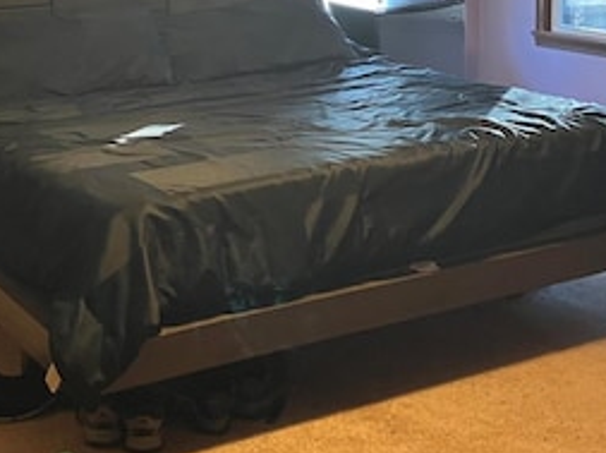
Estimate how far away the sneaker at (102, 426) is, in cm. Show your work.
Edge pixels: (76, 423), (122, 423)
Actual size parallel to the image plane ≈ 11.4 cm
Size in the image = 122 − 76 = 46 px
Focal length ≈ 1280 px
Depth = focal length × actual size / size in the image = 1280 × 11.4 / 46 = 317.2 cm
